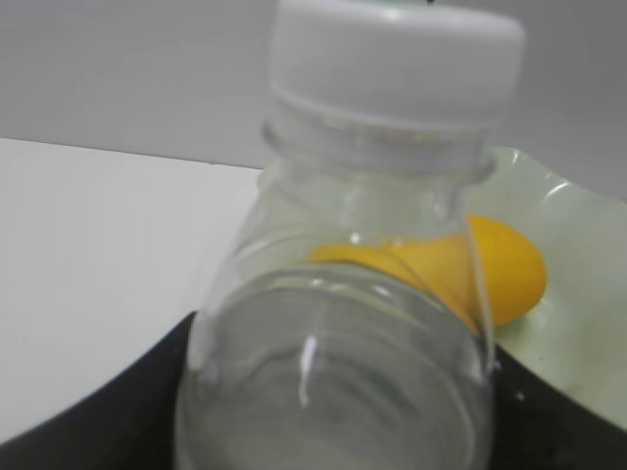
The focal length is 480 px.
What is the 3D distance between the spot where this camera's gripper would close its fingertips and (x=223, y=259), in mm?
162

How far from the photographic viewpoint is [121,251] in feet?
0.88

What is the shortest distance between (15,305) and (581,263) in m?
0.29

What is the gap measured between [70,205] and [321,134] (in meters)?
0.18

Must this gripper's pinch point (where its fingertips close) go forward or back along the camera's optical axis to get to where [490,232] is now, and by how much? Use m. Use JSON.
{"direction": "forward", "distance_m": 0.107}

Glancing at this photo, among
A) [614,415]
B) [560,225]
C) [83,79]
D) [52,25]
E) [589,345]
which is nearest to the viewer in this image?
[614,415]

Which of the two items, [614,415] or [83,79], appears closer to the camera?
[614,415]

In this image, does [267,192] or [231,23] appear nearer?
[231,23]

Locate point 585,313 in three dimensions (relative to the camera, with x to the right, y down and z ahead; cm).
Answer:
(13.8, 4.9, 24.8)

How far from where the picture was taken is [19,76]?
33.5 centimetres

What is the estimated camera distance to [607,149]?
13.25 inches

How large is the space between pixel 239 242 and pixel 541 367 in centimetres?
17.4

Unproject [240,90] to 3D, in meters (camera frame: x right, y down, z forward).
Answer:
(-0.049, -0.086, 0.326)

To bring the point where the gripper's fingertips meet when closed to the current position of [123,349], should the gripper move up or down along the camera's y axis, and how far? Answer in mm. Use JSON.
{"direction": "down", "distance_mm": 24}

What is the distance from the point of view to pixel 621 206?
26.4 centimetres

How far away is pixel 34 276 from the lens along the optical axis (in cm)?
24.7

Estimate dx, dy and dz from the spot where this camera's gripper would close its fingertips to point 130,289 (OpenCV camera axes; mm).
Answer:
(-96, 1, 127)

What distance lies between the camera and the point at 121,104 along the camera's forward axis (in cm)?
34.1

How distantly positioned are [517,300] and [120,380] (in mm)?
180

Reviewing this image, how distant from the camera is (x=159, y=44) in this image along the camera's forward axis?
1.015ft

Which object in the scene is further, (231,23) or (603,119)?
(603,119)

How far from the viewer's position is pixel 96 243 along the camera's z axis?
0.895 feet

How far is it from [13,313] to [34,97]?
0.18 metres

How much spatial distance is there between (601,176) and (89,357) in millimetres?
350

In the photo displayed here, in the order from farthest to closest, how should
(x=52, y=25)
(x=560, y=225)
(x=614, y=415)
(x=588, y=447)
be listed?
(x=52, y=25), (x=560, y=225), (x=614, y=415), (x=588, y=447)

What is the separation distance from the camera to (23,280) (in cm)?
24.4

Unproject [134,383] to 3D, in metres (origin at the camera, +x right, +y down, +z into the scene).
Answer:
(-0.031, 0.029, 0.084)
